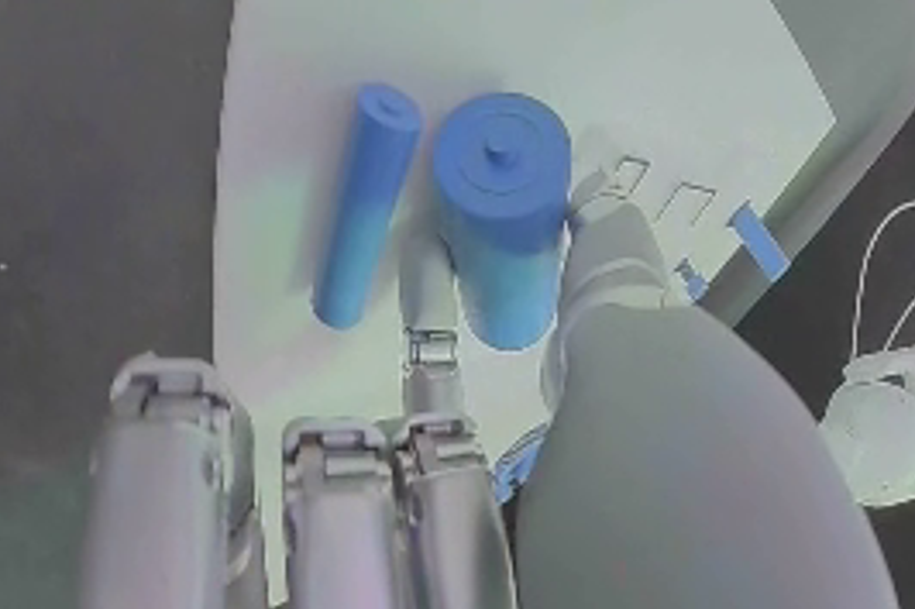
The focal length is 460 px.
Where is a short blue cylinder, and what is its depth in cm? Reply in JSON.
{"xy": [386, 129], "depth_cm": 8.5}
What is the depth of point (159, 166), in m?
0.071
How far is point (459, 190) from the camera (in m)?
0.103
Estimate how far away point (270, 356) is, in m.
0.124
